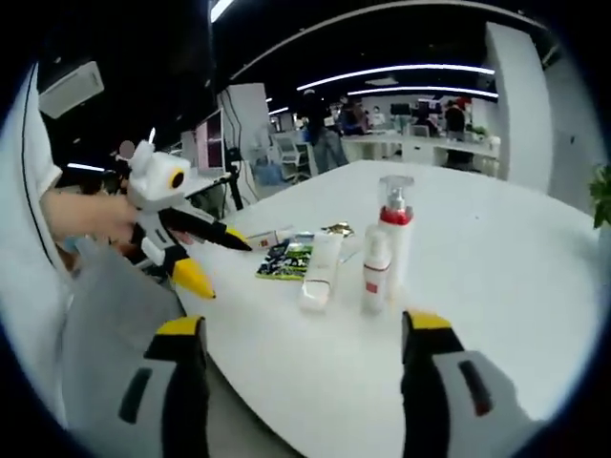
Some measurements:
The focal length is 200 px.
additional distance the spot at pixel <446, 313> beyond the spot at pixel <155, 187>: 1 in
the spot at pixel <405, 142> compared to the spot at pixel <376, 334>, nearer: The spot at pixel <376, 334>
the spot at pixel <288, 391> depth from viewpoint: 6 in
the spot at pixel <259, 105> camera distance: 165 in
the spot at pixel <419, 95> range from camera: 148 in
the spot at pixel <259, 105>–the spot at pixel <405, 142> distance: 148 in
point-to-point distance the spot at pixel <288, 391>–the spot at pixel <419, 95>: 235 in
